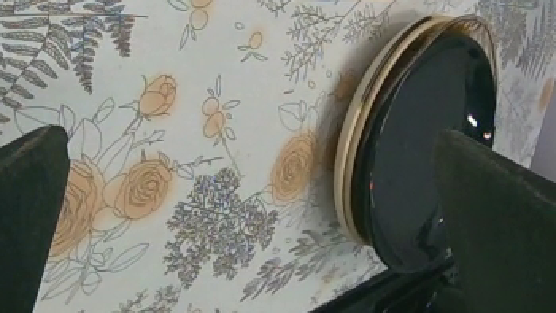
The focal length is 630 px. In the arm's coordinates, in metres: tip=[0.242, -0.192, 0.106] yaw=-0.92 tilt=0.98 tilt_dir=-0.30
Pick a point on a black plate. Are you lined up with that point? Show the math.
Black plate: at (445, 86)
Going straight down, the gripper lands at: (39, 59)
Offset right in the image ≈ 0.250 m
Offset up in the image ≈ -0.080 m
Image right, in the arm's axes = (cos(yaw), sin(yaw)) = (cos(-0.92), sin(-0.92)) = (0.606, -0.796)
Image up, in the arm's axes = (-sin(yaw), cos(yaw)) = (0.796, 0.606)
Move = offset right · image right + offset up · image up = 0.250 · (0.606, -0.796) + (-0.080) · (0.796, 0.606) = (0.088, -0.247) m
Goal = tip + move = (0.242, -0.192) + (0.088, -0.247) = (0.330, -0.439) m
Length of the move = √(0.088² + (-0.247)²) = 0.262 m
Lined up (within 0.02 m)? 0.262 ≥ 0.02, so no
